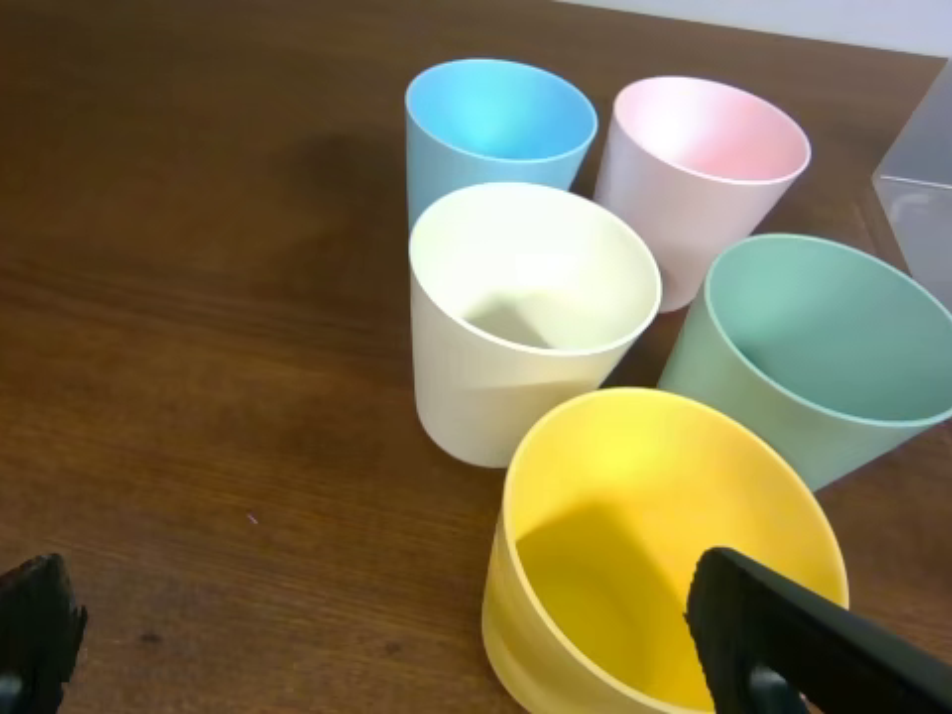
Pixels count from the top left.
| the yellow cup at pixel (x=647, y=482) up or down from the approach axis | down |
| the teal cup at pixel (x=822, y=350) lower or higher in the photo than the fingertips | higher |
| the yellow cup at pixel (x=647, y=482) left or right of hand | right |
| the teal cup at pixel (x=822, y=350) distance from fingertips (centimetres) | 21.2 |
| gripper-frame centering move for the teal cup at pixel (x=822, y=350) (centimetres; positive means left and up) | (-15.7, -2.7) |
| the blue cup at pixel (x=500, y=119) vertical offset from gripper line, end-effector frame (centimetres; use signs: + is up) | 4.2 |
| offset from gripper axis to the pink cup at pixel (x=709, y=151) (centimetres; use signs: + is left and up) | (-14.3, 2.9) |
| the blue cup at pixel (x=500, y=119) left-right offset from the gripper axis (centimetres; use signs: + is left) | -4.9 |
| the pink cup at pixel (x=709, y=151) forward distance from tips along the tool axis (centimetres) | 22.9 |
